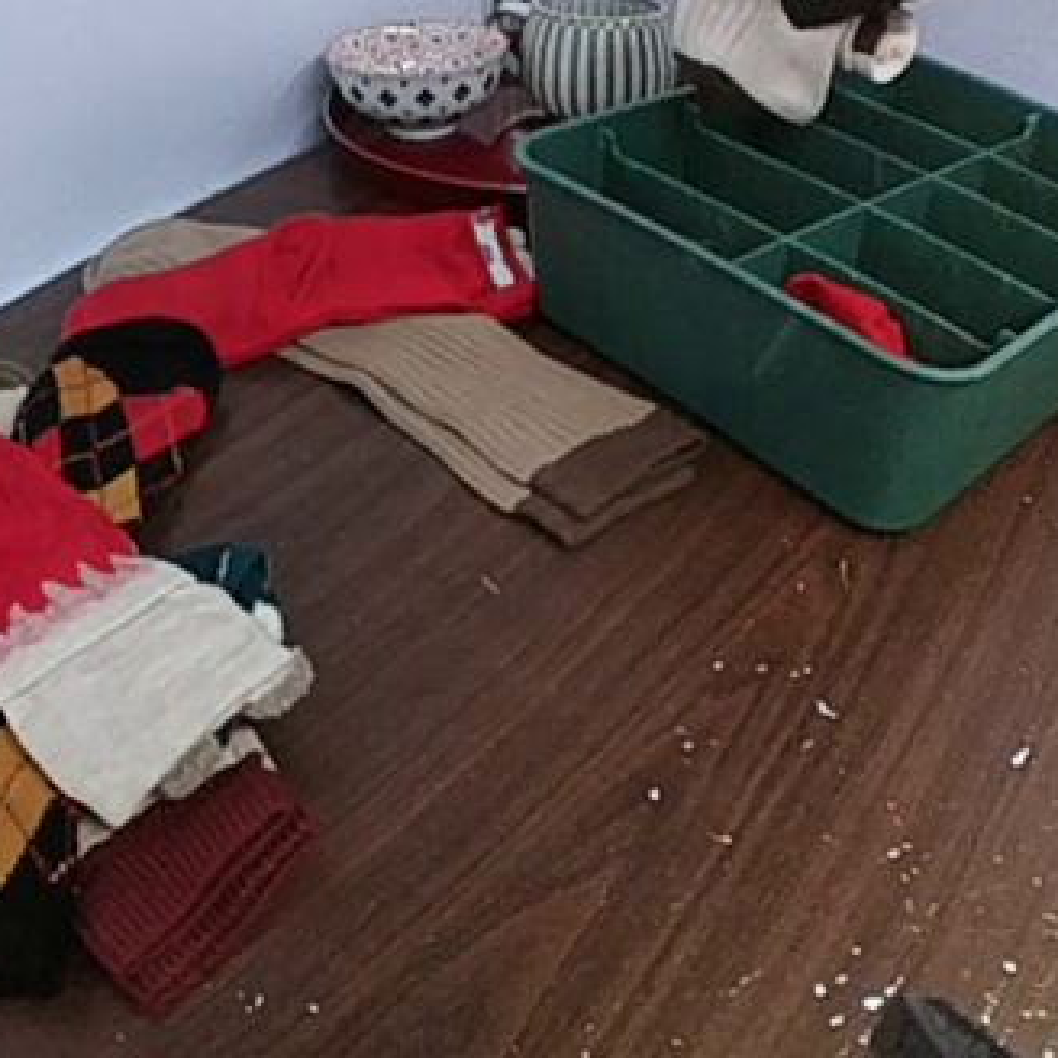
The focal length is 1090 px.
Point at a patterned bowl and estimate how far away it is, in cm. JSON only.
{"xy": [424, 72], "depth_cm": 60.1}
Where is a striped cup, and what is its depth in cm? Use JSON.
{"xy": [588, 46], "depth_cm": 61.0}
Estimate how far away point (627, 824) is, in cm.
30.5
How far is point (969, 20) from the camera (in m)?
0.570
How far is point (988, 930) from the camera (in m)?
0.264
